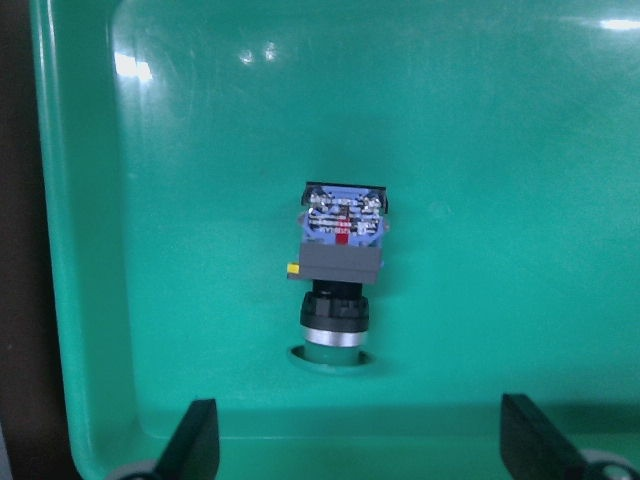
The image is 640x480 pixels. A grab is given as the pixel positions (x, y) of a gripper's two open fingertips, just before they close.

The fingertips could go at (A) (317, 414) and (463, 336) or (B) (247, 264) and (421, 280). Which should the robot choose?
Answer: B

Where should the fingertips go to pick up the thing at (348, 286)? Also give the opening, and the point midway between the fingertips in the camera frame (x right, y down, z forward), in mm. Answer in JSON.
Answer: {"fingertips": [[269, 263], [398, 285]], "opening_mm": 58, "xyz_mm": [3, 17, 206]}

